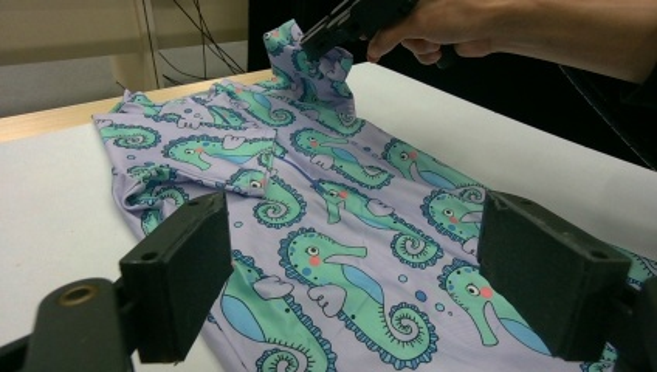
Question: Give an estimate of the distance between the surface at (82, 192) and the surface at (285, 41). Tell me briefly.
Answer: Close to 254mm.

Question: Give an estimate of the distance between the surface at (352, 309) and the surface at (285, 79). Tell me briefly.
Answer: Close to 305mm.

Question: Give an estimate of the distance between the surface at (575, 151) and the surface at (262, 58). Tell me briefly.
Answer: Close to 1345mm.

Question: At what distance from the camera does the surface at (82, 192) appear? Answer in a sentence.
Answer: I'd estimate 261mm.

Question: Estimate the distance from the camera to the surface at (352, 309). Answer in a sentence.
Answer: It's 208mm away.

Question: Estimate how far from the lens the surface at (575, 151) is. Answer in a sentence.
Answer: It's 434mm away.

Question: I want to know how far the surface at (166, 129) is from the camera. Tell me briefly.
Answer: Depth: 335mm.

